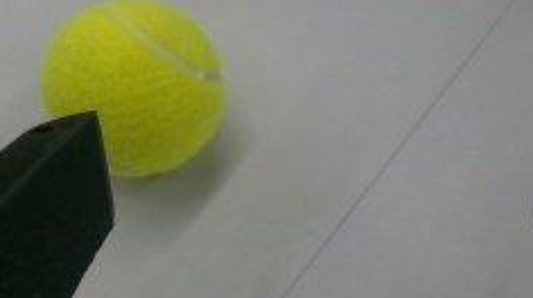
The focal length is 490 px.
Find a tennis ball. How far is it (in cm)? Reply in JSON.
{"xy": [132, 68], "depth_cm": 16.0}
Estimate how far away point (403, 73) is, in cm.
23.9
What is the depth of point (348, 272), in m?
0.20
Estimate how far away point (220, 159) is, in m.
0.21
